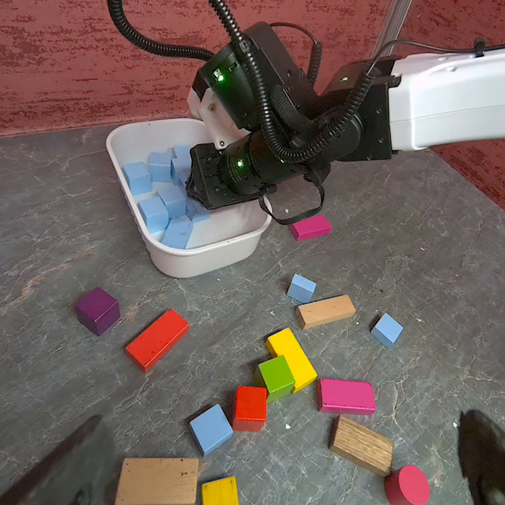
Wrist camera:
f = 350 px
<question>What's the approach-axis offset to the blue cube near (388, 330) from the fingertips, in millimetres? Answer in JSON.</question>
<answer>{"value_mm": 279}</answer>
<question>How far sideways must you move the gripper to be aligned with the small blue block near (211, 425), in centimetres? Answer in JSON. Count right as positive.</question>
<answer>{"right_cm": -6.8}</answer>
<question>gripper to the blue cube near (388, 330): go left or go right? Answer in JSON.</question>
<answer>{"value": "right"}</answer>
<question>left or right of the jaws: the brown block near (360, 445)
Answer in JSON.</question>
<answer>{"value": "right"}</answer>
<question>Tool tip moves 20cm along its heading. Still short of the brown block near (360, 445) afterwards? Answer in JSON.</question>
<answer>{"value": false}</answer>
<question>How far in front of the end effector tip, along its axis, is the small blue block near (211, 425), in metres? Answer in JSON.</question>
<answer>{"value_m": 0.152}</answer>
